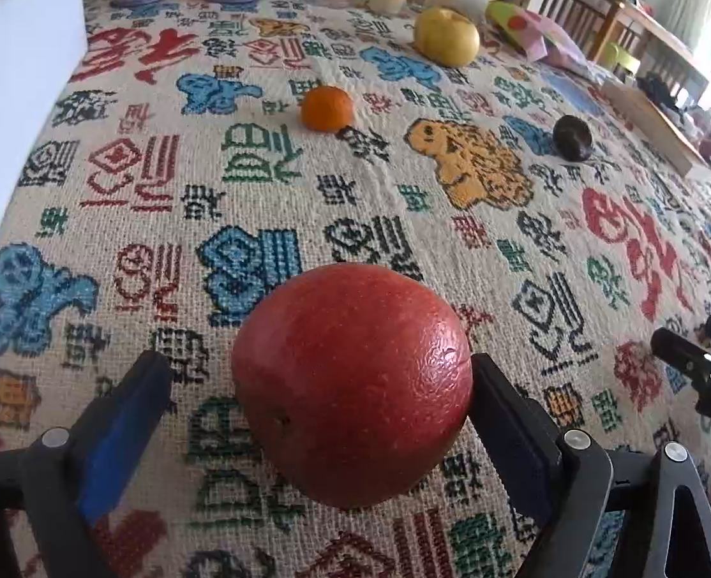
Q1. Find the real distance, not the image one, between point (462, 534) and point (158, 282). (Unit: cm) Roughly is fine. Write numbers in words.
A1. Fifteen centimetres

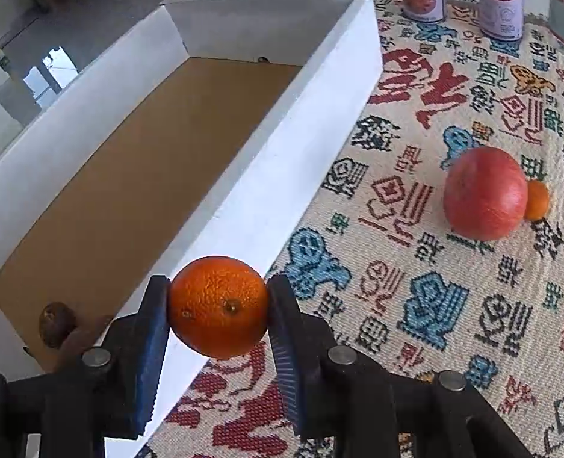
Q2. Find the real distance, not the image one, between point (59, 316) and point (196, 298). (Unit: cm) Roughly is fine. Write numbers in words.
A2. Twenty-five centimetres

